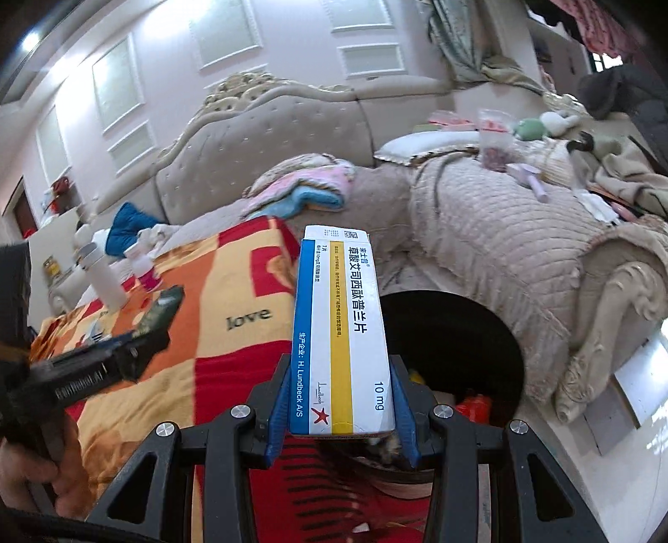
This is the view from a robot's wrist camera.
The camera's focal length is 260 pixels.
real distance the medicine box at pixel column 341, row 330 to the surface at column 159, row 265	65.1 centimeters
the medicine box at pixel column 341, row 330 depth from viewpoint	11.6 centimeters
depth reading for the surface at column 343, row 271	14.2 centimeters
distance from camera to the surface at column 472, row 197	74.6 centimeters
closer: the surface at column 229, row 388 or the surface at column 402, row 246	the surface at column 229, row 388
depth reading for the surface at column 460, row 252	86.0 centimeters
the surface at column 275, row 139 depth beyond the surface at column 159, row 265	85.5 centimeters
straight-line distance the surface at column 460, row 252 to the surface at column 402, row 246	38.2 centimeters
